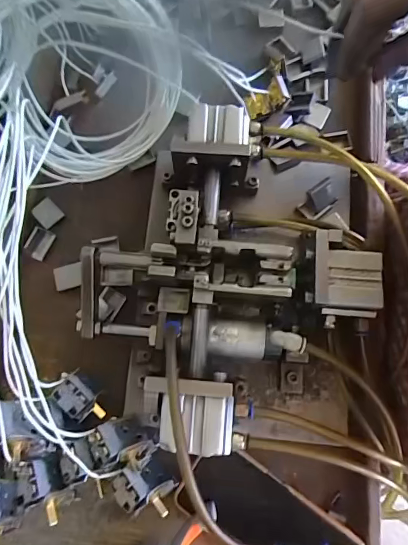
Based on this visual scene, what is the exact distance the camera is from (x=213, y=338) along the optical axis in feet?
1.213

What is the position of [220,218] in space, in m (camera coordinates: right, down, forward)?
(0.017, -0.054, 0.397)

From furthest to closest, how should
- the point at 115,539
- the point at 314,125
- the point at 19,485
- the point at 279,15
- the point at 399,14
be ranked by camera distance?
the point at 279,15 > the point at 314,125 > the point at 115,539 > the point at 19,485 > the point at 399,14

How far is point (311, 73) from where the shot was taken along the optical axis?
0.486 m

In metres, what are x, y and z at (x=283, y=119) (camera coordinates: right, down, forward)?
(0.092, -0.177, 0.458)

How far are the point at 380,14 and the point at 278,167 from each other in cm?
19.1

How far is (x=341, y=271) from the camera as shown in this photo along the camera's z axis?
1.193 feet

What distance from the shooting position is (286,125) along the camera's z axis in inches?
18.27

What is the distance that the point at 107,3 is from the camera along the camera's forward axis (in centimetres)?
32.5

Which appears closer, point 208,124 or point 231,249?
point 231,249

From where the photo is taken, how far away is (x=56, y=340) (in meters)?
0.421

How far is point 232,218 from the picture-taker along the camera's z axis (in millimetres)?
398

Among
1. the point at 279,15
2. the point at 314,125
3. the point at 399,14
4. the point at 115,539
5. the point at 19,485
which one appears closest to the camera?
the point at 399,14

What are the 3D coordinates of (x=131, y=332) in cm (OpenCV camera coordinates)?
(-7.1, 5.8, 38.5)

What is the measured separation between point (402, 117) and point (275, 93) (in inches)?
30.17

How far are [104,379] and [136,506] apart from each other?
0.130 metres

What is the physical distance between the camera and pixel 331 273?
363 mm

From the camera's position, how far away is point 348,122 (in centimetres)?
49.3

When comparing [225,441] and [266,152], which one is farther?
[266,152]

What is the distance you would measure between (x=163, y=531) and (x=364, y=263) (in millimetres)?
311

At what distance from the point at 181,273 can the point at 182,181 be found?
107mm

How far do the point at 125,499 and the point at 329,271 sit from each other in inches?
10.63
